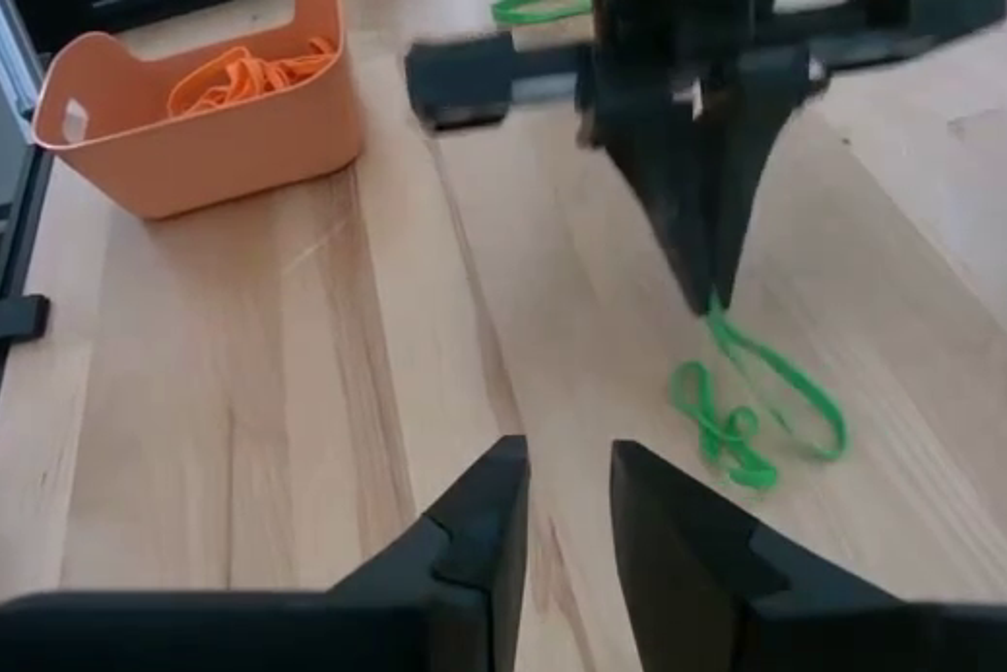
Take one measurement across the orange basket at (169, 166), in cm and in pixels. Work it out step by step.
True size ≈ 15.2 cm
Edge pixels: (38, 139), (354, 89)
Apparent size = √((354 − 38)² + (139 − 89)²) = 320 px
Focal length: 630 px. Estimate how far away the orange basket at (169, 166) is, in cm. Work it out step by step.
Depth = focal length × true size / apparent size = 630 × 15.2 / 320 = 29.9 cm
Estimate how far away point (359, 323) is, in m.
0.284
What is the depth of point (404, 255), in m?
0.302
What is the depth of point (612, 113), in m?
0.194
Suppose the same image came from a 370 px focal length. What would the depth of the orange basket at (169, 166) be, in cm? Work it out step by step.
Depth = focal length × true size / apparent size = 370 × 15.2 / 320 = 17.6 cm
